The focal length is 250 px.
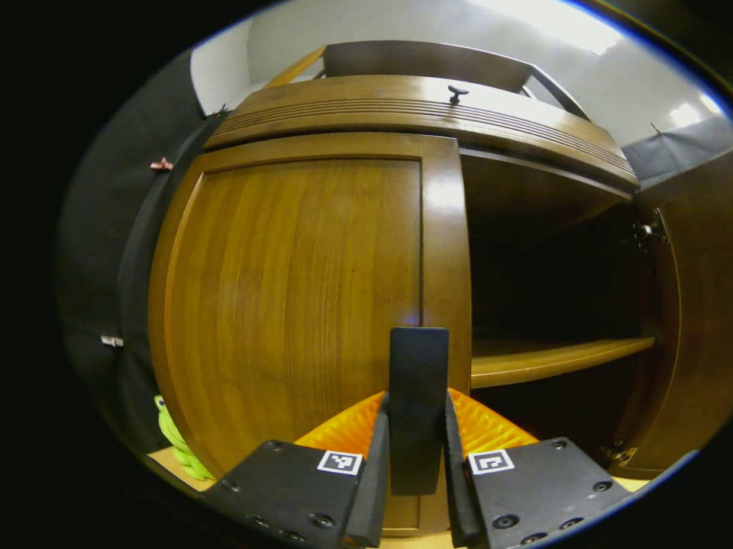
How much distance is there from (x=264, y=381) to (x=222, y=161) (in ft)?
0.698

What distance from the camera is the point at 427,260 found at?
0.499 ft

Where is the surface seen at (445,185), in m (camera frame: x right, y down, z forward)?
(0.055, -0.075, 0.162)

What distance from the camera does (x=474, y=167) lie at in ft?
0.643

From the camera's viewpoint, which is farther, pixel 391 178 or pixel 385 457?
pixel 391 178

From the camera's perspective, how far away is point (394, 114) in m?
0.171

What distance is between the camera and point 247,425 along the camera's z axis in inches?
5.30

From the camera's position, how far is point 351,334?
147 millimetres

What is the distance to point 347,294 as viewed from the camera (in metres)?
0.151

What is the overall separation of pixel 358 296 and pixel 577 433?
450mm

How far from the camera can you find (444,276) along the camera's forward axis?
0.492ft

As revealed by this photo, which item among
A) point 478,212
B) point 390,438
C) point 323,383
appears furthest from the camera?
point 478,212

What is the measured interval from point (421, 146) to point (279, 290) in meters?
0.161

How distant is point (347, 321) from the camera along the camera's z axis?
148 millimetres

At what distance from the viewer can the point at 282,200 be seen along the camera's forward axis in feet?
0.542

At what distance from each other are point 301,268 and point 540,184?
25.3 centimetres

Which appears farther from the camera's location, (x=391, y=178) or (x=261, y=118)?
(x=261, y=118)

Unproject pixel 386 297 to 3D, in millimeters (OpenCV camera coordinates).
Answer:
(12, 16, 150)

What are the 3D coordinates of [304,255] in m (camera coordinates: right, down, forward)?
(-0.041, -0.014, 0.157)

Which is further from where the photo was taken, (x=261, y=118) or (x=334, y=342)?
(x=261, y=118)

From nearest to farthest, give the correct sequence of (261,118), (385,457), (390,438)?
(385,457)
(390,438)
(261,118)

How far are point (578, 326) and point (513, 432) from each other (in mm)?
356

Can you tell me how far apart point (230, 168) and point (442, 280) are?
0.208 meters
